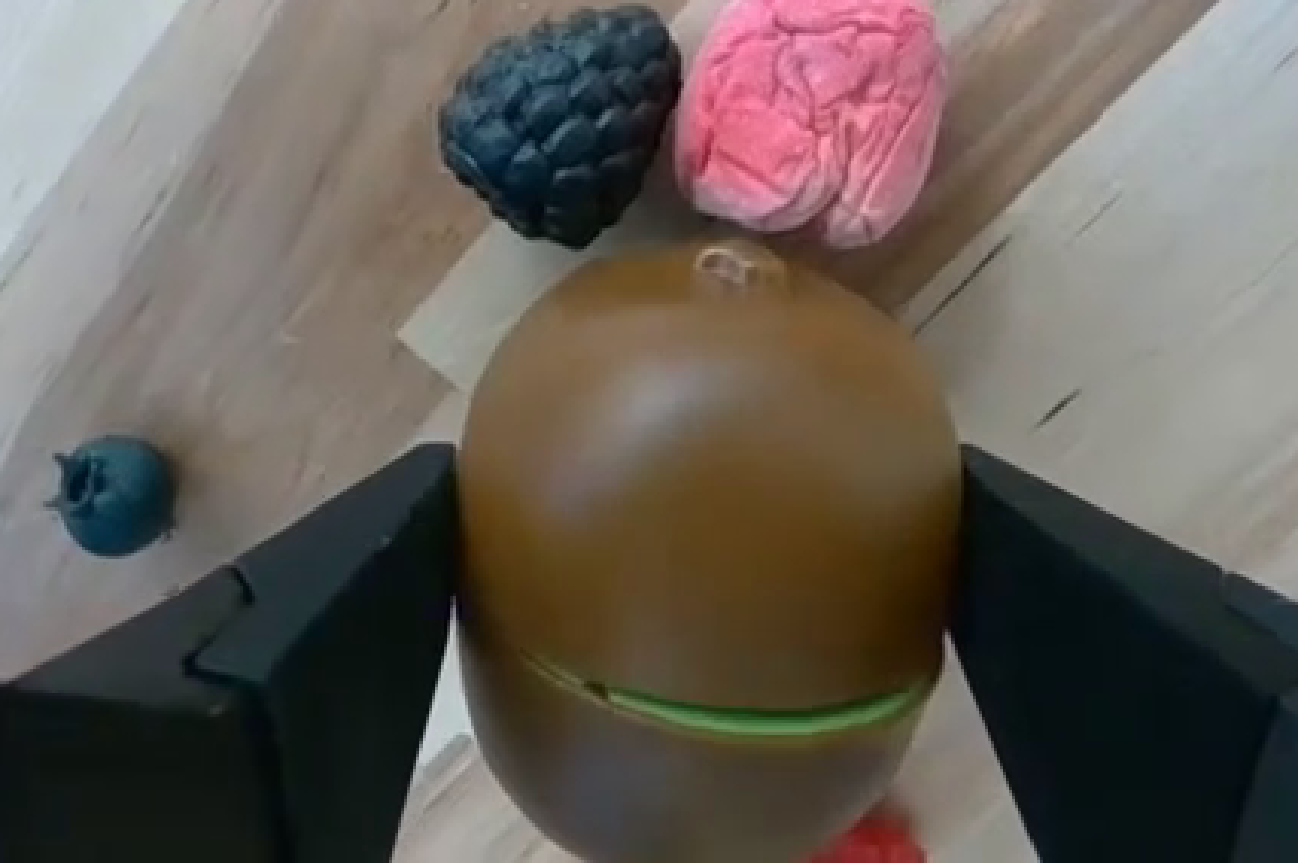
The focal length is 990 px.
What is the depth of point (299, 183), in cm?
12.2
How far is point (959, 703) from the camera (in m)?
0.138
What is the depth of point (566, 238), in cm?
11.0
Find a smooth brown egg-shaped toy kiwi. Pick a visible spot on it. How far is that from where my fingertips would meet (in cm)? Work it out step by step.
Where the fingertips would meet: pixel (716, 497), depth ≈ 11.0 cm
Smooth brown egg-shaped toy kiwi: pixel (706, 527), depth ≈ 8.9 cm
Ahead = object depth - fingertip depth = 8.9 - 11.0 = -2.1 cm
Right of the fingertips ≈ -0.3 cm
Down from the fingertips ≈ -0.1 cm
Straight-line distance = sqrt(ahead^2 + right^2 + down^2) = sqrt((-2.1)^2 + (-0.3)^2 + (-0.1)^2) = 2.1 cm
